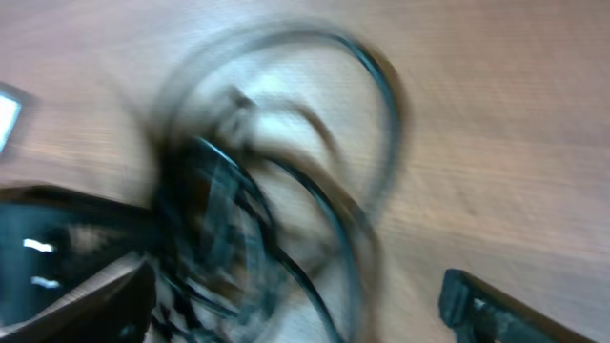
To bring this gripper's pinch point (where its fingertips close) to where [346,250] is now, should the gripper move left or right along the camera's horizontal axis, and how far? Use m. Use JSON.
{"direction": "right", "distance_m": 0.024}

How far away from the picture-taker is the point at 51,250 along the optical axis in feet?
0.54

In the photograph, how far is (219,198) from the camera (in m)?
0.20

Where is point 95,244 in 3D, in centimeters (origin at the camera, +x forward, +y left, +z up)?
(17.8, 12.0, -4.3)

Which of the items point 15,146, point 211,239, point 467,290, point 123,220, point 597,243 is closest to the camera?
point 467,290

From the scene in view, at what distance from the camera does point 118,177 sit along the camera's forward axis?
0.830ft

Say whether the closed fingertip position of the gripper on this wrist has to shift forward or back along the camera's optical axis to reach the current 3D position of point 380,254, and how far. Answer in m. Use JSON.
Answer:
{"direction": "forward", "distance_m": 0.065}

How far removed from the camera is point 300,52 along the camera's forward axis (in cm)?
17.0

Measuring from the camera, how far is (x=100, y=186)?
266mm

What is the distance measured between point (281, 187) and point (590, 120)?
0.466ft

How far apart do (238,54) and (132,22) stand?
0.10 m

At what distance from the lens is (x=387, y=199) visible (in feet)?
0.51

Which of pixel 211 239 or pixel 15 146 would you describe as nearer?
pixel 211 239

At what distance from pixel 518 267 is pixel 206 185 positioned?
0.18 metres

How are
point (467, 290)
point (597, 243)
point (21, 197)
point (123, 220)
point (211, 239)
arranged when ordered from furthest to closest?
point (211, 239) > point (123, 220) > point (21, 197) > point (597, 243) > point (467, 290)

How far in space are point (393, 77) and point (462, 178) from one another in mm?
57

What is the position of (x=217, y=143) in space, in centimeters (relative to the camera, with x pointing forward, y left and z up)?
(20.2, 5.5, 1.8)

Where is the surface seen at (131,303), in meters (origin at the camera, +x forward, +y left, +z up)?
(0.081, 0.045, -0.035)

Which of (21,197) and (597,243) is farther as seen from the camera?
(21,197)

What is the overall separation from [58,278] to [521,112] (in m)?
0.24

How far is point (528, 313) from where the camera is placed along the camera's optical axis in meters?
0.07

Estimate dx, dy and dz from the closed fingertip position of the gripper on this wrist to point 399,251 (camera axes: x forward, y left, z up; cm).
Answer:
(6.0, -4.9, -0.6)

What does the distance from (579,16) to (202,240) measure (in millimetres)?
228

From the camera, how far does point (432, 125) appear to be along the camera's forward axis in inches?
5.63

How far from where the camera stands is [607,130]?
11.6 cm

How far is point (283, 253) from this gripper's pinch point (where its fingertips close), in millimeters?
93

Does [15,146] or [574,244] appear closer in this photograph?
[574,244]
